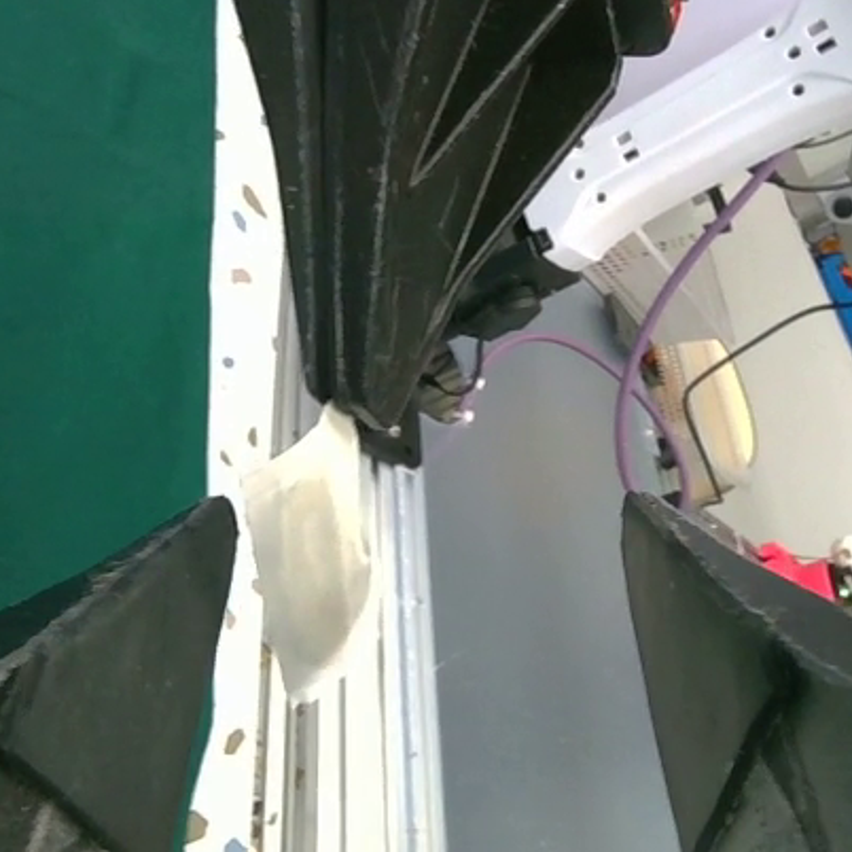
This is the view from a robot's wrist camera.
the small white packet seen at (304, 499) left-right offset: left: 1.7 cm
